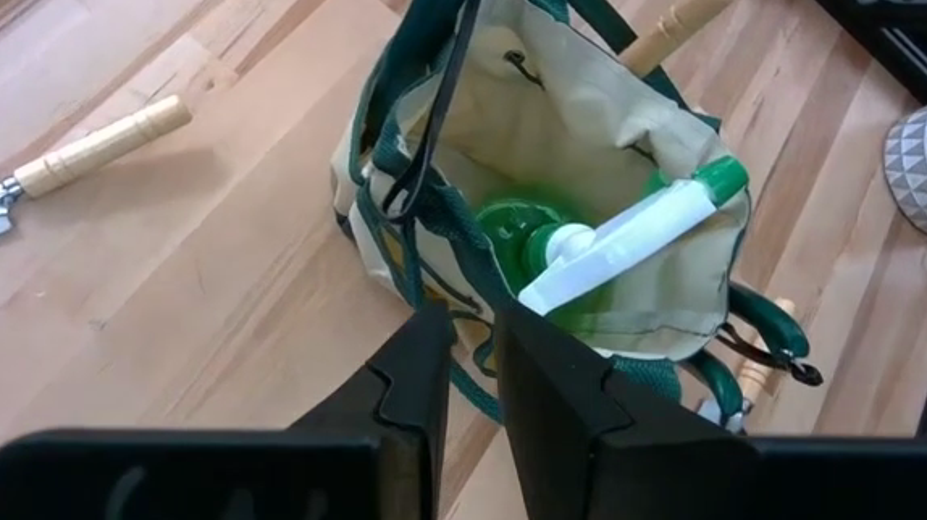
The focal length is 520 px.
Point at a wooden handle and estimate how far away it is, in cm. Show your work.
Pixel: (84, 155)
Opposite edges: (21, 186), (183, 105)
Apparent size = sqrt((183 - 21)^2 + (186 - 105)^2) = 181 px
Actual size: about 9.1 cm
Depth = focal length * actual size / apparent size = 520 * 9.1 / 181 = 26.1 cm
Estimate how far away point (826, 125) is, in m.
0.48
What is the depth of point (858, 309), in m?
0.45
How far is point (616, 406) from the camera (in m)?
0.06
